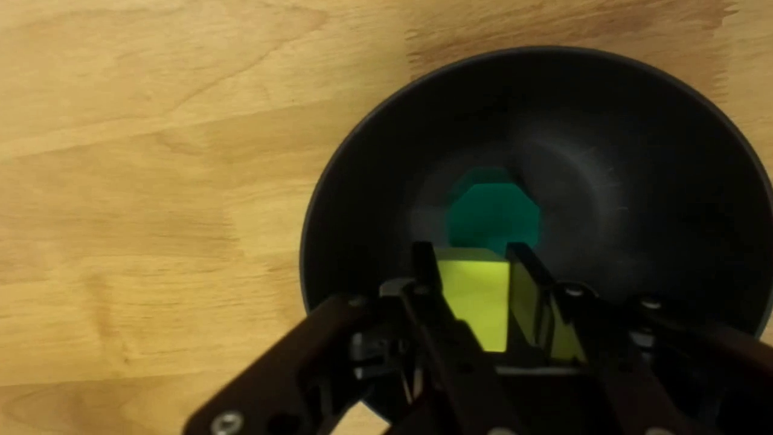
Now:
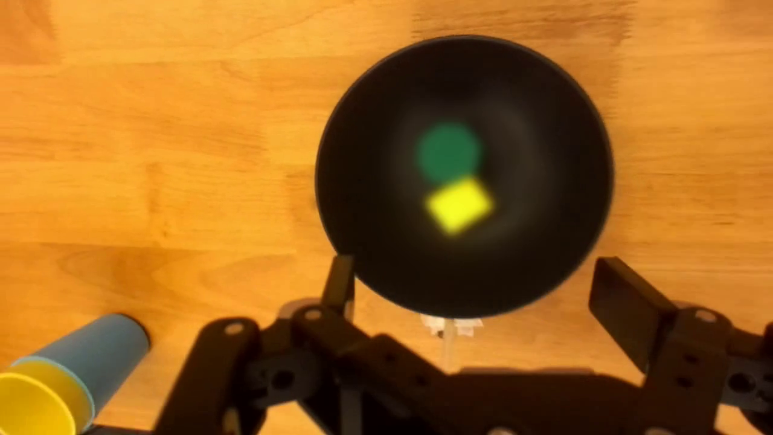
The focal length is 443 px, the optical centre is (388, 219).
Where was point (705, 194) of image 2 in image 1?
out of view
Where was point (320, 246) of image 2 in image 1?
hidden
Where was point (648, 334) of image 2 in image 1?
on the gripper
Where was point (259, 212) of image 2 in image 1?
[240, 320]
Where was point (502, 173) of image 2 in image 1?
[565, 228]
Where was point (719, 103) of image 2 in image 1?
out of view
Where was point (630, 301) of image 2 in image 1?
on the gripper
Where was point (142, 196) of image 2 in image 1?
[88, 318]
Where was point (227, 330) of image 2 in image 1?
on the gripper
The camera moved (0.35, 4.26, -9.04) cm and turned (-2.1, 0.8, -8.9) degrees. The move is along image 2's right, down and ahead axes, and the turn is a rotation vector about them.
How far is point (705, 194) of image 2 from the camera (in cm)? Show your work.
In image 1: out of view, so can't triangulate
Depth by eye ≈ 29.6 cm
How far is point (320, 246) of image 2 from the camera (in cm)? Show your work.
In image 1: hidden, so can't triangulate
Depth by eye ≈ 36.5 cm
